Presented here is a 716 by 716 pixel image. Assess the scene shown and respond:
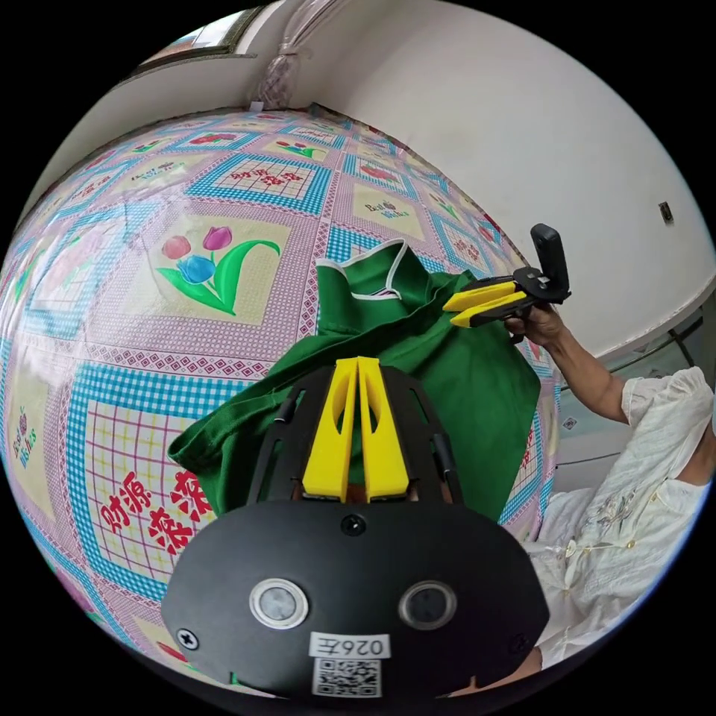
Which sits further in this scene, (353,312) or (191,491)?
(353,312)

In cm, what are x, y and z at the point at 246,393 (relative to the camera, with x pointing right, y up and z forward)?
(-12.0, -3.0, 20.0)

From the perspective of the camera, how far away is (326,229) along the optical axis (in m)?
0.380

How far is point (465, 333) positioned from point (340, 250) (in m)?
0.302

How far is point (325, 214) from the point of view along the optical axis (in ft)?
1.312

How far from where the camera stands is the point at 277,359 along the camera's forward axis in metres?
0.255

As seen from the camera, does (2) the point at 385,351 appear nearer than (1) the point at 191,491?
No

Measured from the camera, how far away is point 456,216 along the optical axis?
796mm

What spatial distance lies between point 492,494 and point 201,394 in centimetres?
50.1

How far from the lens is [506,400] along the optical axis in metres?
0.416

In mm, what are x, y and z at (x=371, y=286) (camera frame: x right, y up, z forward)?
(21, 142, 368)

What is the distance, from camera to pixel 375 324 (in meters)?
0.321

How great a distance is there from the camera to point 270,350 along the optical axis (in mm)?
255

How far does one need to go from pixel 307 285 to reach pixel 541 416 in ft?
2.599

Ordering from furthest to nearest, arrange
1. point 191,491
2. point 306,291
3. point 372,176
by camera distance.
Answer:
point 372,176, point 306,291, point 191,491

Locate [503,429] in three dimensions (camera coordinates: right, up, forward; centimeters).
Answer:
(31.1, -14.2, 37.9)

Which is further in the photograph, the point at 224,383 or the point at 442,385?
the point at 442,385

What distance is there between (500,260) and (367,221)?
0.836 meters

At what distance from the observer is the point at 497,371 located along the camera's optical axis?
429 millimetres

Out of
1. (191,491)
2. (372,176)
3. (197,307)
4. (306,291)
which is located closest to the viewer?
(191,491)

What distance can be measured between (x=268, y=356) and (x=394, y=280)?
272mm

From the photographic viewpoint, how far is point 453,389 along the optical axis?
1.132 ft

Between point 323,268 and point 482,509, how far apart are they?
48.0 cm
